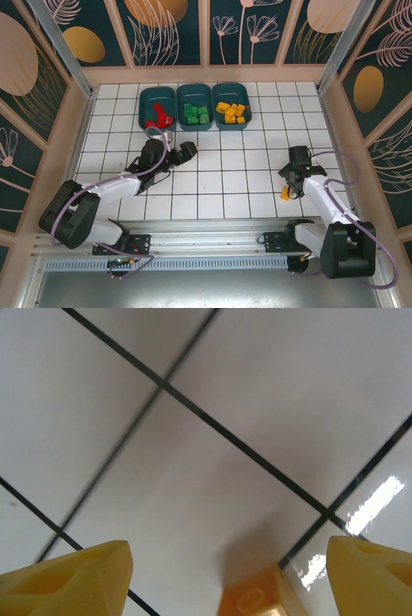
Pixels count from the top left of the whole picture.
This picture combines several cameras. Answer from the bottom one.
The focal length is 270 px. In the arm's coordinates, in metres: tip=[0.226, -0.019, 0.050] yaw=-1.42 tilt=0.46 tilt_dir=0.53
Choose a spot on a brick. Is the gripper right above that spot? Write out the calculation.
Brick: pixel (253, 598)
Where the gripper would land: (241, 519)
Offset right in the picture ≈ 0.007 m
Offset up in the picture ≈ -0.028 m
Picture right, in the arm's axes = (cos(yaw), sin(yaw)) = (cos(-1.42), sin(-1.42)) = (0.150, -0.989)
Picture up, in the arm's axes = (-sin(yaw), cos(yaw)) = (0.989, 0.150)
Move = offset right × picture right + offset up × picture up = 0.007 × (0.150, -0.989) + (-0.028) × (0.989, 0.150) = (-0.027, -0.011) m
New position = tip + move = (0.226, -0.019) + (-0.027, -0.011) = (0.199, -0.030) m
Length of the move = √((-0.027)² + (-0.011)²) = 0.029 m
Lined up (within 0.02 m)? 0.029 ≥ 0.02, so no
